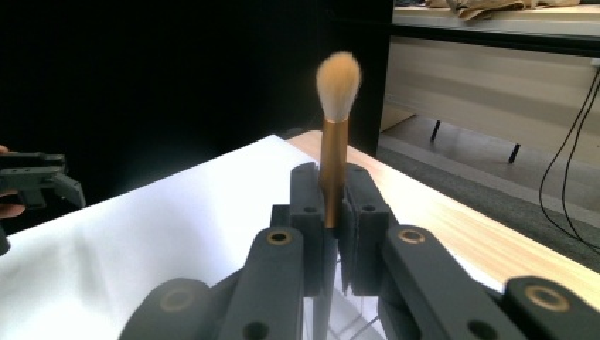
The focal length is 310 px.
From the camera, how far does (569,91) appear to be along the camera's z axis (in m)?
1.035

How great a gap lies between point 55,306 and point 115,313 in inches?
2.94

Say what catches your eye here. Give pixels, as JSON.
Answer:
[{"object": "brush", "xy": [334, 142]}]

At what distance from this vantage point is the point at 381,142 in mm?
1861

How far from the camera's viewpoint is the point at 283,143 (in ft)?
1.888

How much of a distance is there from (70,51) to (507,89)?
4.684 ft

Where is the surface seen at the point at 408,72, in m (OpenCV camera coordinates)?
(0.532, -0.472, 1.499)

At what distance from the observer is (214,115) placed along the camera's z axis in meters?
1.007

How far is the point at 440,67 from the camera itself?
1.356 meters

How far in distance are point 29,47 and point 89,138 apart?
23.3 cm

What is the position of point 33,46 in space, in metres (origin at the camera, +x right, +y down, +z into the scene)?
(-0.597, -0.277, 0.686)

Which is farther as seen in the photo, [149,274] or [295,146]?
[295,146]

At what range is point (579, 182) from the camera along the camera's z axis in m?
1.362

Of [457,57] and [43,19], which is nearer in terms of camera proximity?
[43,19]

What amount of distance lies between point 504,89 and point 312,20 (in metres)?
0.792

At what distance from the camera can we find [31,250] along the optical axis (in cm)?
40.7

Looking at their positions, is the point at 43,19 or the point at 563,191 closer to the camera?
the point at 43,19

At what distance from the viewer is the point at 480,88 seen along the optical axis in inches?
49.64
